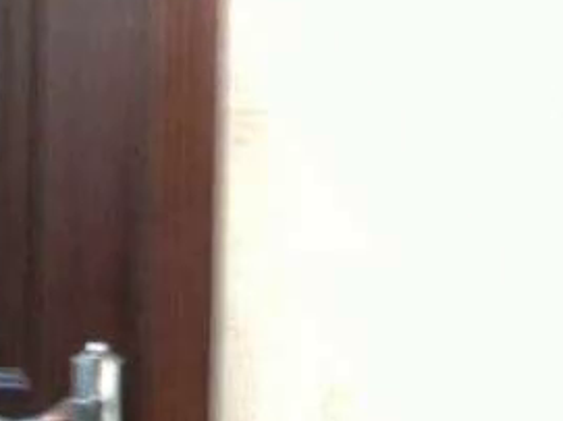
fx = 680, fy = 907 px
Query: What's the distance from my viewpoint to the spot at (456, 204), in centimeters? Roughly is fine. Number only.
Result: 60
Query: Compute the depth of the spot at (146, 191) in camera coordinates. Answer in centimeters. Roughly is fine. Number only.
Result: 59
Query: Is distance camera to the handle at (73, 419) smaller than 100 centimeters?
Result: yep
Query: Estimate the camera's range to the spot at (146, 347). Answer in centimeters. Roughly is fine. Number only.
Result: 57
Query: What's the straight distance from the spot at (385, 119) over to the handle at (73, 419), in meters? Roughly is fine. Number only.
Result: 0.37
